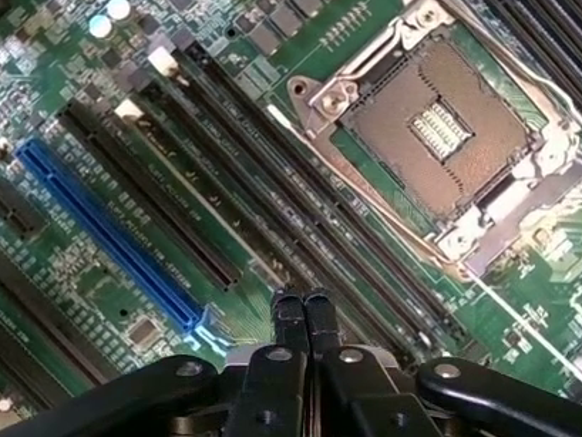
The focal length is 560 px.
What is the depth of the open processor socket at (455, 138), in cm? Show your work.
Physical size ≈ 8.5 cm
Edge pixels: (360, 50), (533, 210)
Size in the image = √((533 - 360)² + (210 - 50)²) = 236 px
Depth = focal length × physical size / size in the image = 560 × 8.5 / 236 = 20.2 cm
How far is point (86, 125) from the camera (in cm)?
19.9
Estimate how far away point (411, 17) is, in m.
0.203
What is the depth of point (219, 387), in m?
0.104
